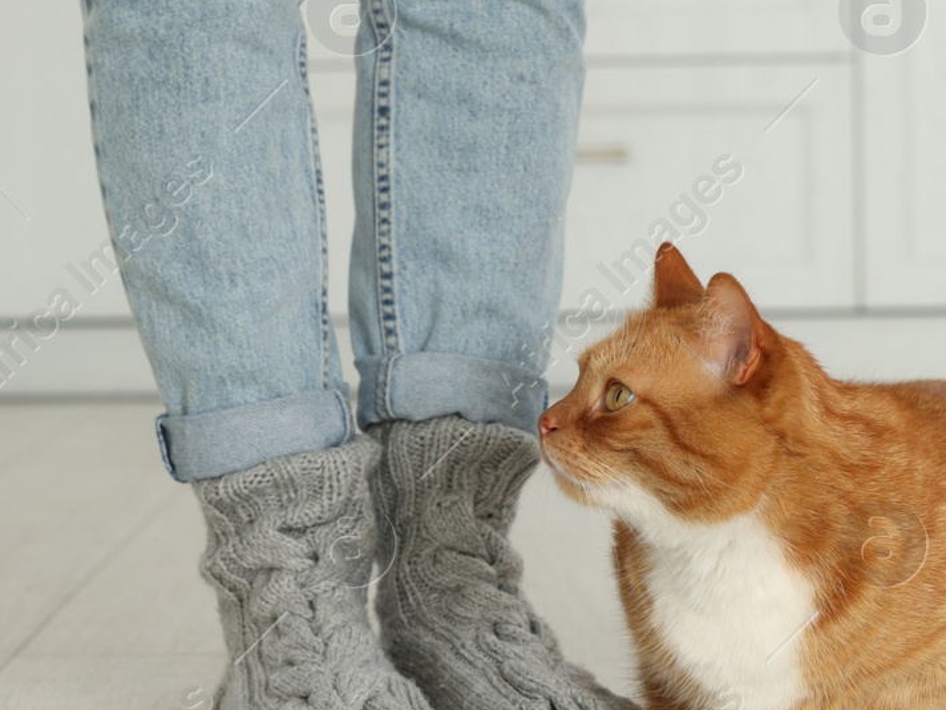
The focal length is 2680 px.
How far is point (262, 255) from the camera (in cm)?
166.1
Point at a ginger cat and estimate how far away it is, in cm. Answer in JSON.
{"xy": [857, 557], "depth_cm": 162.2}
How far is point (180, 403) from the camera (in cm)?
166.8
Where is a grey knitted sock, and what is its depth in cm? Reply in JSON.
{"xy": [482, 608], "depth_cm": 171.8}
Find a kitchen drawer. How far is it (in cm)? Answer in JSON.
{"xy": [671, 176], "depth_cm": 342.1}
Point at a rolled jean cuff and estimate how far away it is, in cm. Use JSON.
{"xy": [255, 434], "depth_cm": 166.1}
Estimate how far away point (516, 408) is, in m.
1.754
